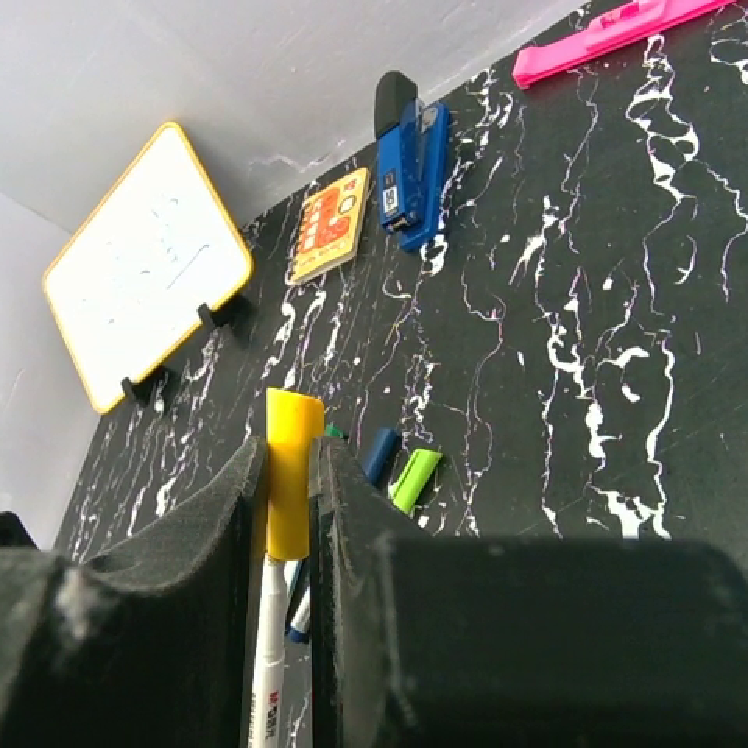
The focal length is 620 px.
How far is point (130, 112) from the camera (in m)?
0.668
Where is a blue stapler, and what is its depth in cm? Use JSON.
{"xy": [412, 131], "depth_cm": 47.5}
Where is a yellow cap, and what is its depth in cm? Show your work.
Location: (295, 416)
Edge pixels: (295, 393), (295, 558)
Size in pixels = 558 - 393 = 165 px
Real size ~ 3.8 cm
Distance = focal length * real size / size in pixels = 620 * 3.8 / 165 = 14.3 cm
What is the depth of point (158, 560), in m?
0.074
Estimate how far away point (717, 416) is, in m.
0.255
